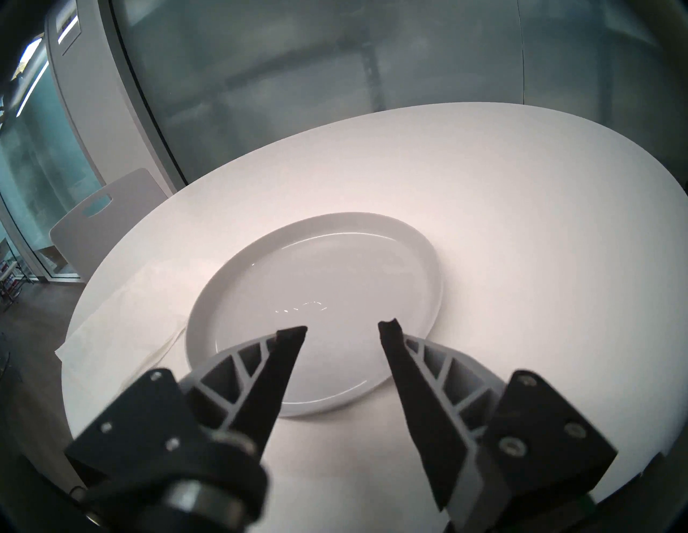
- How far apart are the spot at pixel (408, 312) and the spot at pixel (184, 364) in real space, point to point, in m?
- 0.164 metres.
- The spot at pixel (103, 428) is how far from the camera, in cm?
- 4.5 centimetres.
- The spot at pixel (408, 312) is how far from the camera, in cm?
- 16.3 centimetres.
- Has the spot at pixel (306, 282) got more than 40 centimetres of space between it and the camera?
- Nope.
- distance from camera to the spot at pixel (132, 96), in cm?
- 86.0 centimetres.
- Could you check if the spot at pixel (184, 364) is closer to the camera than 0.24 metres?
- Yep.
